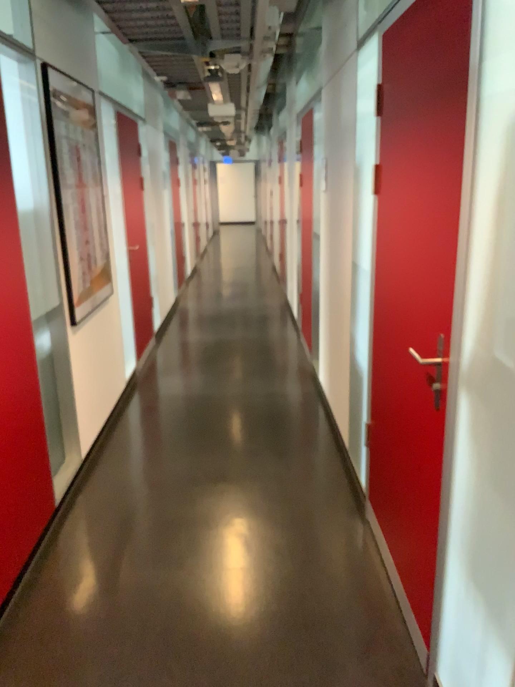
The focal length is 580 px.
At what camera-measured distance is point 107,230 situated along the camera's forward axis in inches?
154

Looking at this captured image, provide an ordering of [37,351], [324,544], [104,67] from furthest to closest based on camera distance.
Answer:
[104,67], [37,351], [324,544]

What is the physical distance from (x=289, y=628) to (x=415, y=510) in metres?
0.64

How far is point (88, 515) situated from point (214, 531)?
65 centimetres

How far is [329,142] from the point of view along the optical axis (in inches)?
133

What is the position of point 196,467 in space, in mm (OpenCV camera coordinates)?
(-345, 747, 3299)

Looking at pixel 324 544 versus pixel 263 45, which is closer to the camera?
pixel 324 544

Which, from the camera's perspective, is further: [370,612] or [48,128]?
[48,128]

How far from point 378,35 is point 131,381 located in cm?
323

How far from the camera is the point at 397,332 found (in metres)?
2.15

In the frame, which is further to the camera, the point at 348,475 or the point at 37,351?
the point at 348,475

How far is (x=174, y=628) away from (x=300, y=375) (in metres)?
2.85

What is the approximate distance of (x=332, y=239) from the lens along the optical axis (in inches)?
135

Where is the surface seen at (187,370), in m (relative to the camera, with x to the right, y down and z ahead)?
(-0.59, 0.30, 4.99)

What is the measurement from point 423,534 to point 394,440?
0.43m

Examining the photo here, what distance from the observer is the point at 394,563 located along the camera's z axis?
7.47ft

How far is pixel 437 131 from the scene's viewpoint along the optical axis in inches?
63.5

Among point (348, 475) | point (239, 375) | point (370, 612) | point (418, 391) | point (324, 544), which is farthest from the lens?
point (239, 375)

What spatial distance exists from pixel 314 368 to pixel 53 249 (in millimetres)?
2569

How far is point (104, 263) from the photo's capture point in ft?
12.6

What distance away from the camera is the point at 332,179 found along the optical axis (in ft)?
10.9

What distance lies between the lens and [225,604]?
222cm

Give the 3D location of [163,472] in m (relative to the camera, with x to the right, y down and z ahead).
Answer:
(-0.52, 0.76, 3.24)
